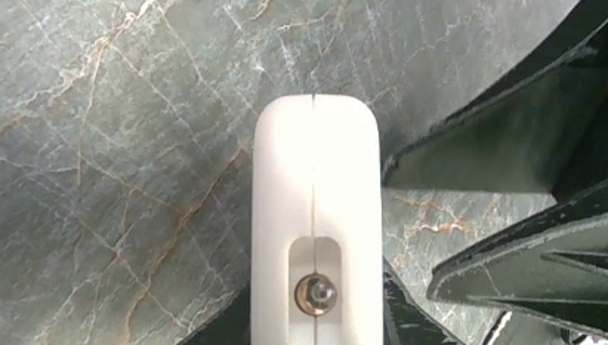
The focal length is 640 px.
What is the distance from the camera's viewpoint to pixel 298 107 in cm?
8.4

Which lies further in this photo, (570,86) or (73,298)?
(570,86)

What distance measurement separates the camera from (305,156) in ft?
0.27

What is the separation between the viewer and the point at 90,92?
0.15m

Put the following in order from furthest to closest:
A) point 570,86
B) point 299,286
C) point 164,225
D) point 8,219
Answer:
point 570,86
point 164,225
point 8,219
point 299,286

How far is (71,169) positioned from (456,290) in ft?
0.37

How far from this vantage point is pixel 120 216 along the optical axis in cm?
15.5

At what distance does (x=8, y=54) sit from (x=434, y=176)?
0.15m

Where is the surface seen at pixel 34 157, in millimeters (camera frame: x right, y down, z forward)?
(-57, -3, 138)

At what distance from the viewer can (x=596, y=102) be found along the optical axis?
233 millimetres

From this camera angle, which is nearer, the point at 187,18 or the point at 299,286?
the point at 299,286

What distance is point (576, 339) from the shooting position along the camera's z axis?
43.9cm

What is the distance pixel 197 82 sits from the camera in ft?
0.56

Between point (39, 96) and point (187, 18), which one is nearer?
point (39, 96)

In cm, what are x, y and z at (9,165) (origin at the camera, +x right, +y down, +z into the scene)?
(-6.1, -0.1, 13.4)

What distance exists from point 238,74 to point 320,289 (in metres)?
0.11

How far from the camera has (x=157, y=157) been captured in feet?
0.53

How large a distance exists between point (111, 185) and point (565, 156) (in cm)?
17.6

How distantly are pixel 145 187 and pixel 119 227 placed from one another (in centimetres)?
1.2

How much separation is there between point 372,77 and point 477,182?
0.06 meters

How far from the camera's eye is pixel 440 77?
10.68 inches

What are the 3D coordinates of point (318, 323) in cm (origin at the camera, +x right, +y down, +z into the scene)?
(0.2, 1.9, 7.9)

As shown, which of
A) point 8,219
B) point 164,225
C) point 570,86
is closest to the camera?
point 8,219
